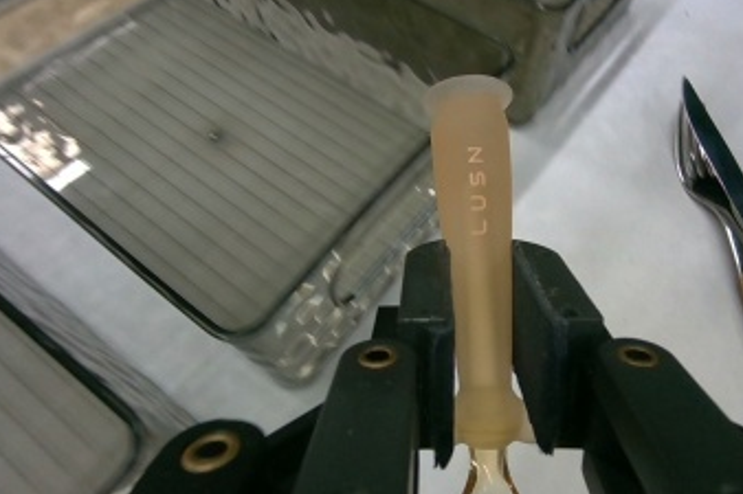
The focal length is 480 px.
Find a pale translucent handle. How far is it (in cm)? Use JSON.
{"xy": [467, 99], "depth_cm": 9.4}
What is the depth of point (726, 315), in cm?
22.6
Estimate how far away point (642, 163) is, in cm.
26.7
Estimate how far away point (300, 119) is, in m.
0.27
